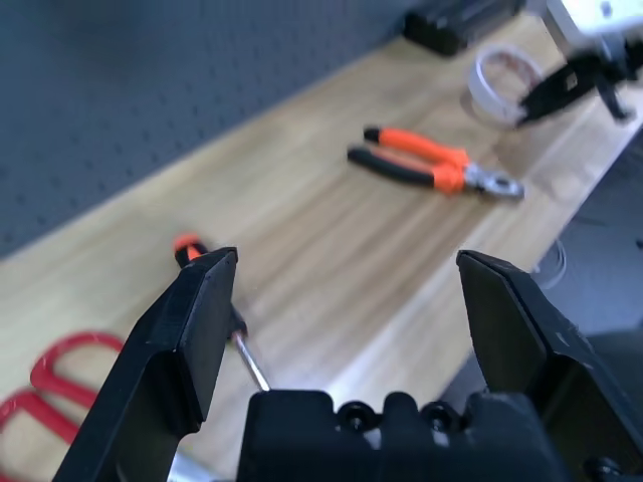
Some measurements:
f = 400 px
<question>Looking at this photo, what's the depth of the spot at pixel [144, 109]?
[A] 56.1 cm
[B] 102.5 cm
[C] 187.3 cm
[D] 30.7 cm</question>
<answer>[D]</answer>
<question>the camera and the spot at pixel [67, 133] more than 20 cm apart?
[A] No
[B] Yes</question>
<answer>[B]</answer>
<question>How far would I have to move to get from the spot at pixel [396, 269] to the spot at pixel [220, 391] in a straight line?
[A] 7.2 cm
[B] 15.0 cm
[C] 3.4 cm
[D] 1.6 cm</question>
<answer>[B]</answer>
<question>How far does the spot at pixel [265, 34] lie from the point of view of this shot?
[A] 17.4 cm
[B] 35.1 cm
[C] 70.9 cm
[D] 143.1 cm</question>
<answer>[B]</answer>
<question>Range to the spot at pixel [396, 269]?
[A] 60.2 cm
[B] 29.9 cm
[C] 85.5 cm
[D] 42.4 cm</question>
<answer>[B]</answer>
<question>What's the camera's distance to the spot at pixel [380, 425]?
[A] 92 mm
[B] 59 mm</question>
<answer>[B]</answer>
